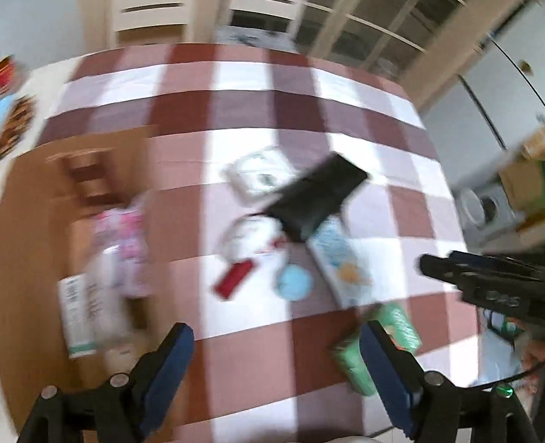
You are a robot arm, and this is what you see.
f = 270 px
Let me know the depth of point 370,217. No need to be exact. 430 millimetres.
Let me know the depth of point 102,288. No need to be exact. 213 millimetres.
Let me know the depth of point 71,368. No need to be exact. 209 millimetres.
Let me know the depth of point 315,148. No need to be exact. 452 millimetres.
